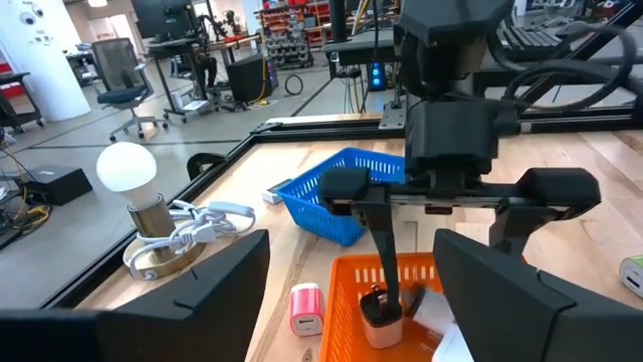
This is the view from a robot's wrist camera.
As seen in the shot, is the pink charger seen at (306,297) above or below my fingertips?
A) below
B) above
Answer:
A) below
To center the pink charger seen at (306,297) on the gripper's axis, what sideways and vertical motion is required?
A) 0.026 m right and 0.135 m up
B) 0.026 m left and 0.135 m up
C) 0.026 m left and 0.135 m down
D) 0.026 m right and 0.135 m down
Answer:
C) 0.026 m left and 0.135 m down
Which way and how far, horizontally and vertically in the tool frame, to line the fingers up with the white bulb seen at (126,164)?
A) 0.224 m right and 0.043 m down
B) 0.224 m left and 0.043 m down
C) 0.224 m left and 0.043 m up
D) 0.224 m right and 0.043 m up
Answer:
B) 0.224 m left and 0.043 m down
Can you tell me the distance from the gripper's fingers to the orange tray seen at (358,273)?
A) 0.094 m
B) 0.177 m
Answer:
B) 0.177 m
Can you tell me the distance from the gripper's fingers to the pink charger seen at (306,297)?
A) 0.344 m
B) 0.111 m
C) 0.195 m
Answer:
C) 0.195 m
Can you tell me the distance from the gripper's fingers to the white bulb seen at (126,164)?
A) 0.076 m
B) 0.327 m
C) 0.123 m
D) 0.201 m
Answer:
B) 0.327 m
